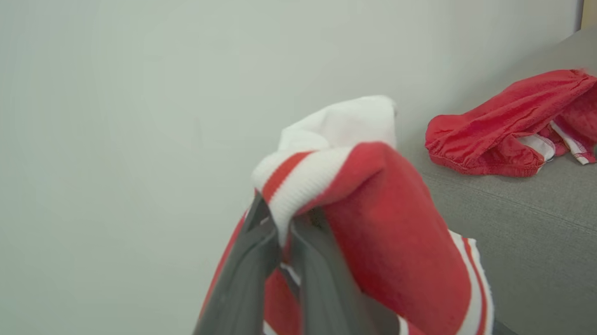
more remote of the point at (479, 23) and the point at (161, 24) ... The point at (479, 23).
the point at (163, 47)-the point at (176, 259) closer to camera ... The point at (163, 47).
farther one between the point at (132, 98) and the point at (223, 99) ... The point at (223, 99).
